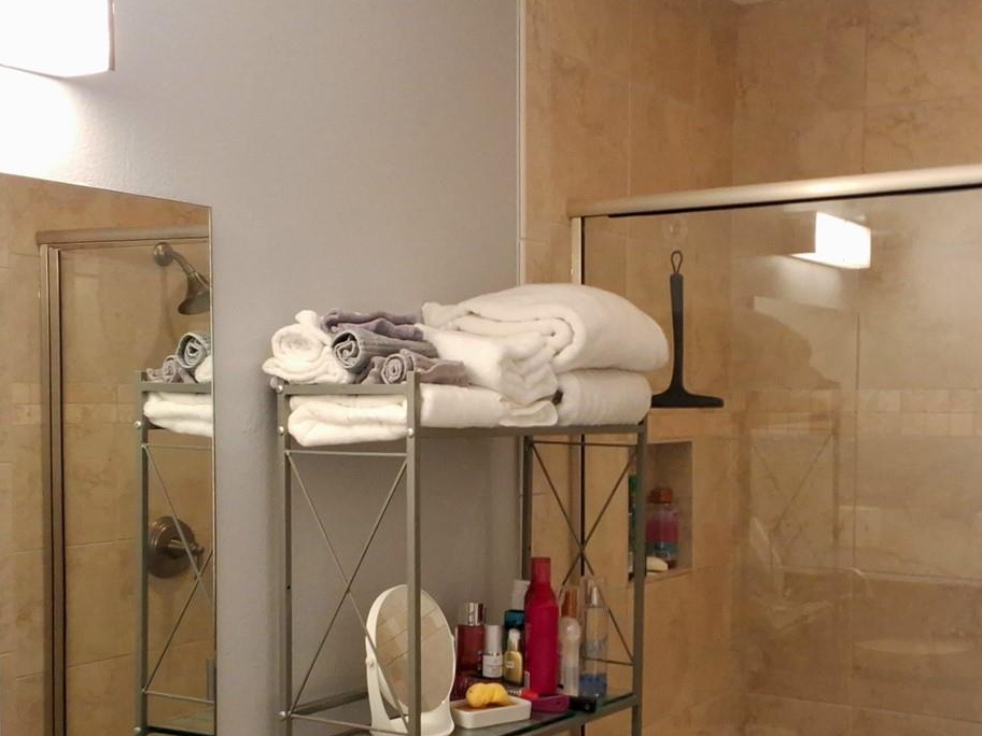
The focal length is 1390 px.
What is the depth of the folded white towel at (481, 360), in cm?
200.6
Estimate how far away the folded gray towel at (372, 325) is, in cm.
197.2
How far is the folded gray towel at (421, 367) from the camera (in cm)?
186.5
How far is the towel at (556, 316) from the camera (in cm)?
219.1
